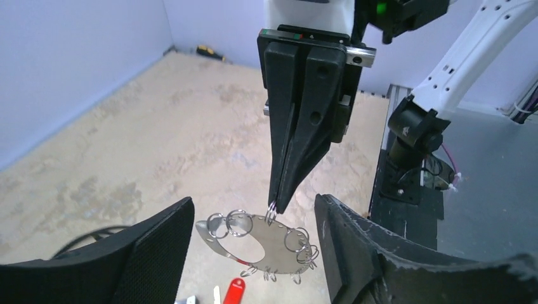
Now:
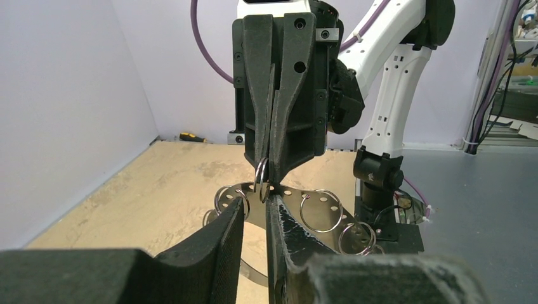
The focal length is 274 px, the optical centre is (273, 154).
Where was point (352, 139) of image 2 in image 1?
[387, 82]
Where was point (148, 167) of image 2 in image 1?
[161, 80]
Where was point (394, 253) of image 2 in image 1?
[413, 217]
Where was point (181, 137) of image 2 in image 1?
[198, 50]
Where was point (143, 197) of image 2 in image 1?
[155, 114]
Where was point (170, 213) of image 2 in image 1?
[183, 136]
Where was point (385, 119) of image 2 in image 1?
[451, 71]
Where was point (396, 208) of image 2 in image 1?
[422, 170]
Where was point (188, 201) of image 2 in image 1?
[203, 126]
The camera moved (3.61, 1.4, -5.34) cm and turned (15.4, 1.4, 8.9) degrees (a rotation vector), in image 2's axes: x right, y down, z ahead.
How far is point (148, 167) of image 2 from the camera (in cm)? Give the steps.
Match in image 1: (161, 80)
Lens distortion: small
With the camera's turn undone = (161, 80) rotated by (-15.4, -1.4, -8.9) degrees = (152, 173)
Disparity in y = 173 − 167 = 6 px, too small to triangulate
Depth ≈ 85.0 cm
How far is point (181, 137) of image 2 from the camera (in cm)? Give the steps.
Match in image 1: (198, 50)
Lens distortion: small
With the camera's turn undone = (198, 50) rotated by (-15.4, -1.4, -8.9) degrees = (186, 140)
Disparity in x = 186 − 181 = 5 px, too small to triangulate
Depth ≈ 101.8 cm
